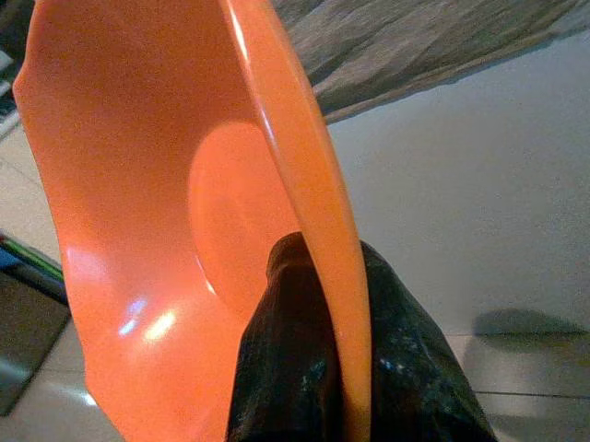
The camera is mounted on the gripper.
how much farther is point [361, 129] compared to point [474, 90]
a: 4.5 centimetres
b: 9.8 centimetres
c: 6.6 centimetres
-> c
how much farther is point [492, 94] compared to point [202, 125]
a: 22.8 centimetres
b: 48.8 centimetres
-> a
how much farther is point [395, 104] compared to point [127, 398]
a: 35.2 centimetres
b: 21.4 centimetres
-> b
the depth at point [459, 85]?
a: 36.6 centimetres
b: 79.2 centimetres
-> a
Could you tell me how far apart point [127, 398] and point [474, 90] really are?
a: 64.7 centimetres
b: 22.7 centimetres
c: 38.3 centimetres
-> c
